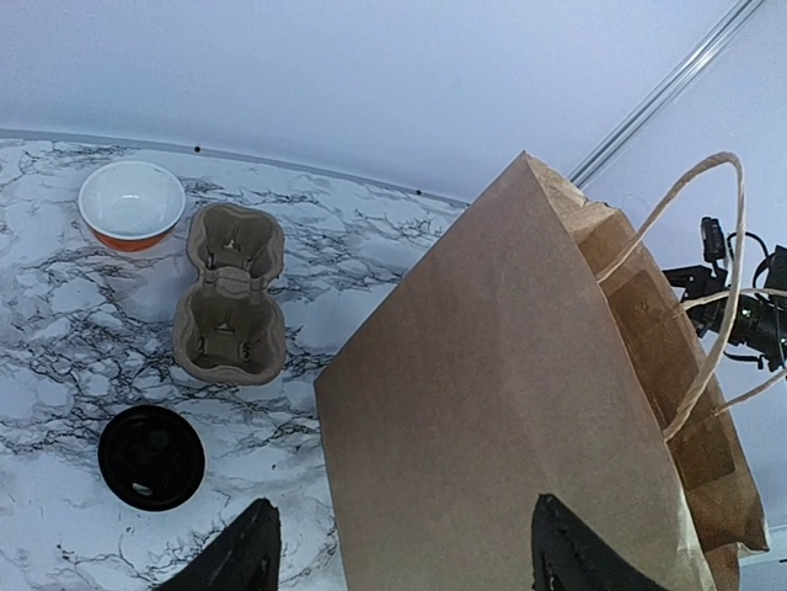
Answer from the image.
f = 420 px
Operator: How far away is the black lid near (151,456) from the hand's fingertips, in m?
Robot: 0.296 m.
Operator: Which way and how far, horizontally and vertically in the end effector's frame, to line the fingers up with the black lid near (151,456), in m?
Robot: 0.210 m left, 0.149 m down.
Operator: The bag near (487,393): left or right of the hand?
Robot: Right.
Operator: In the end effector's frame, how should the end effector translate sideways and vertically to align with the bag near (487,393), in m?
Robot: 0.043 m right, 0.041 m down.
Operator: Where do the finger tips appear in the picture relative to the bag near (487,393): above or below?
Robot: Below.
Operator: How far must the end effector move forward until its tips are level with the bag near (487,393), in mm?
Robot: 107 mm.
